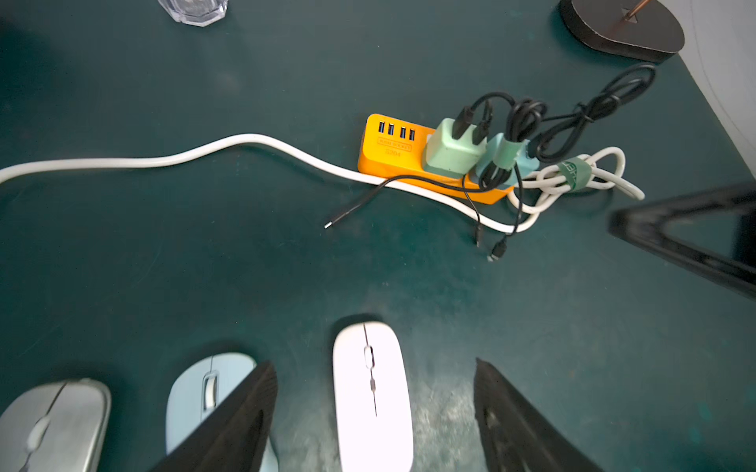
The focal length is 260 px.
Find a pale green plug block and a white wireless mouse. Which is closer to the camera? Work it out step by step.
Pale green plug block: at (450, 156), depth ≈ 22.1 cm
White wireless mouse: at (374, 417), depth ≈ 19.5 cm
Comparison: 19.5 < 22.1
Closer: white wireless mouse
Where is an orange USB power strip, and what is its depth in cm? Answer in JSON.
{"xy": [395, 140], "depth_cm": 25.2}
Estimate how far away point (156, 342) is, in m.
0.200
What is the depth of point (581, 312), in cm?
27.7
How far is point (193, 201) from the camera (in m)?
0.231
